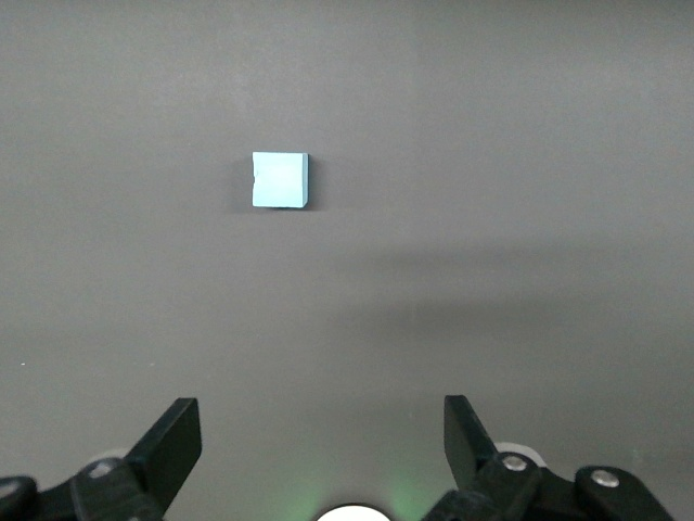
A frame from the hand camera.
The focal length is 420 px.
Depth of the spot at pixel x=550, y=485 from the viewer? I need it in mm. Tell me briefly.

Estimated at 103 millimetres.

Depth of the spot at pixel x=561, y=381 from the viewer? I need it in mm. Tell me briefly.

Estimated at 620 millimetres.

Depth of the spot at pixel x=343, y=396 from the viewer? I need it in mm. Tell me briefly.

Estimated at 622 millimetres.

